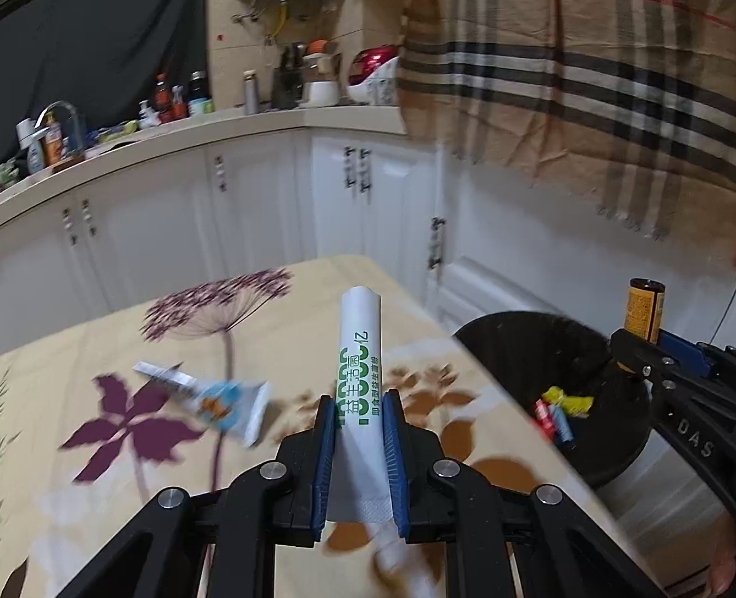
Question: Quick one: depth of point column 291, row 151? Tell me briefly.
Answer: In camera coordinates, point column 291, row 151 has a depth of 40.7 inches.

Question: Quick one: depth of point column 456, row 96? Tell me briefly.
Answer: In camera coordinates, point column 456, row 96 has a depth of 18.6 inches.

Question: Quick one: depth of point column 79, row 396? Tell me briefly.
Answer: In camera coordinates, point column 79, row 396 has a depth of 8.3 inches.

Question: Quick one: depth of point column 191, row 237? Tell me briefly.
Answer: In camera coordinates, point column 191, row 237 has a depth of 38.3 inches.

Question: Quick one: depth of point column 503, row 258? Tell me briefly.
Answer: In camera coordinates, point column 503, row 258 has a depth of 23.1 inches.

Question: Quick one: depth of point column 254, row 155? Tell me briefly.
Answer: In camera coordinates, point column 254, row 155 has a depth of 38.2 inches.

